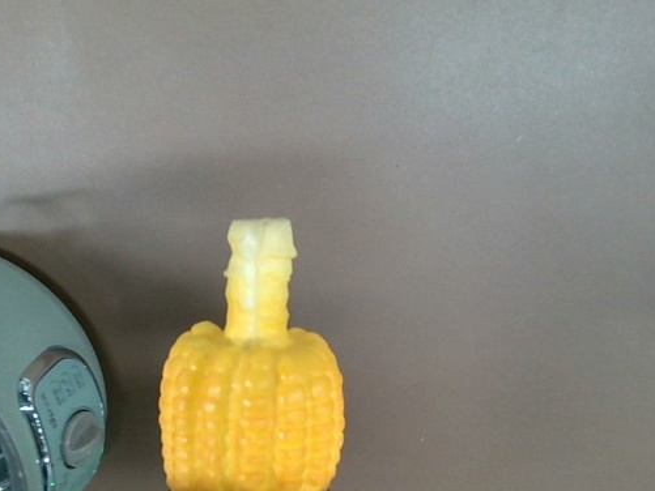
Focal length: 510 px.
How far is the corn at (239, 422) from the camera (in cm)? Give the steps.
Actual size ≈ 4.6 cm
Endpoints: (160, 422), (343, 422)
Size in the image = 343 − 160 = 183 px
Distance = focal length × actual size ÷ size in the image = 510 × 4.6 ÷ 183 = 12.8 cm
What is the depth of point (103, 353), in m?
0.423
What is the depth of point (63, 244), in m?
0.392
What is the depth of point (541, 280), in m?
0.360
